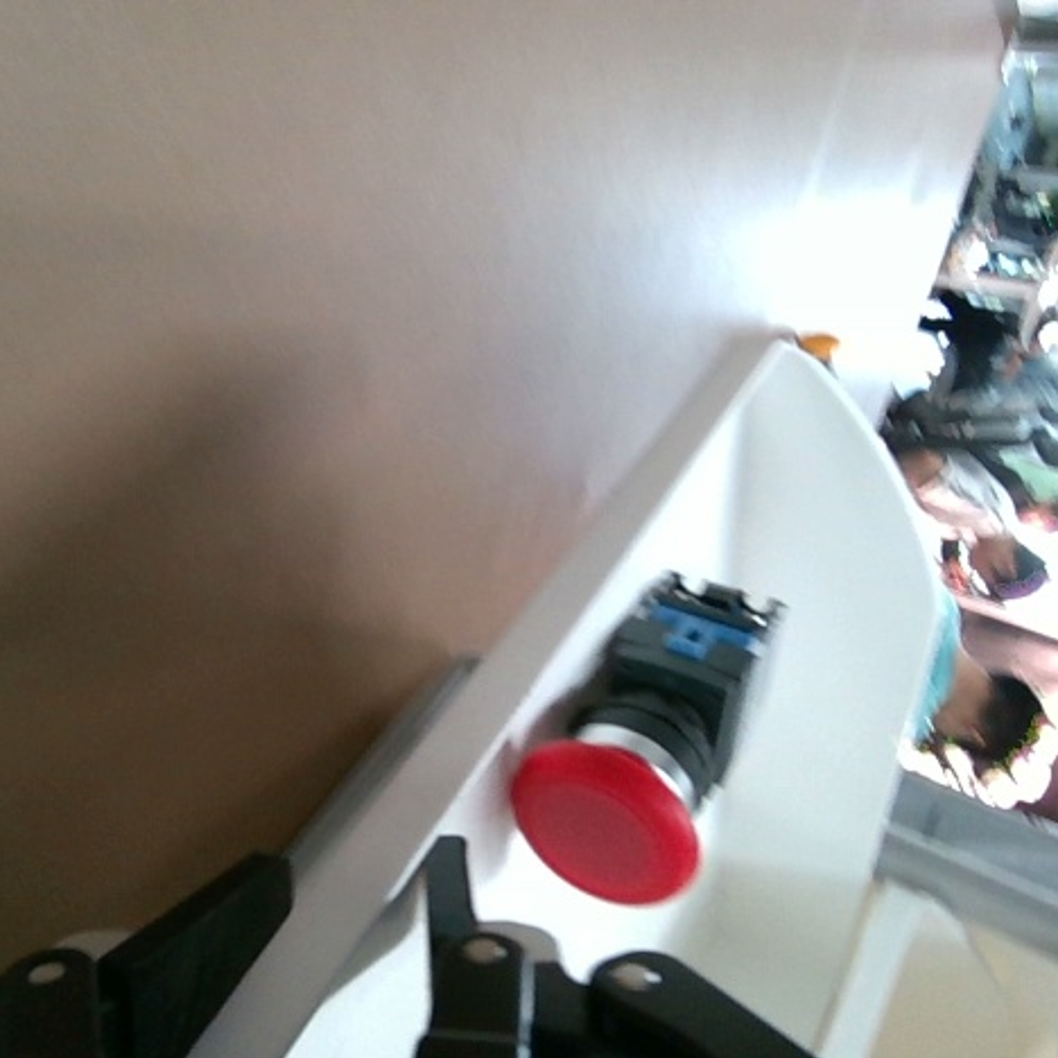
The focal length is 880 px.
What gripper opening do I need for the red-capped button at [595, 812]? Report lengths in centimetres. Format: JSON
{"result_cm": 4.1}
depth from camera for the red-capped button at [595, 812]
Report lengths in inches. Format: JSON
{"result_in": 7.2}
